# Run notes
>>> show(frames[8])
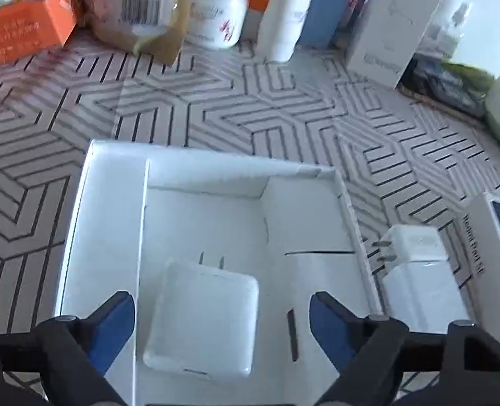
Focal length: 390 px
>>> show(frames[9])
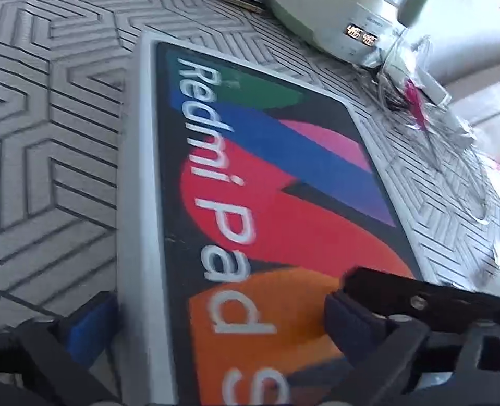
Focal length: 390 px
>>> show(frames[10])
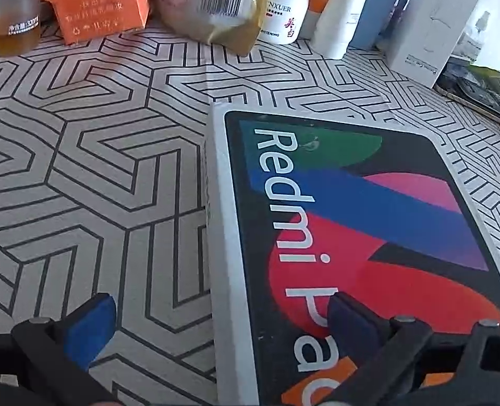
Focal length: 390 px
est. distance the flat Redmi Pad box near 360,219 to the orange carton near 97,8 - 28.3 cm
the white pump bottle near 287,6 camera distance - 39.2 cm
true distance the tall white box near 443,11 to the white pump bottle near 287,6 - 21.2 cm
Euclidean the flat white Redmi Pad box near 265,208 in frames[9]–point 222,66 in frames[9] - 10.3 cm
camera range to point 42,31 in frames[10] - 32.7 cm
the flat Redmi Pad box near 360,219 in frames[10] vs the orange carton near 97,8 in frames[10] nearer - the flat Redmi Pad box
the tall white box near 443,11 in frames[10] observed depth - 41.2 cm
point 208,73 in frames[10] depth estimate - 34.1 cm
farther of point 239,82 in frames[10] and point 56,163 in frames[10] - point 239,82 in frames[10]
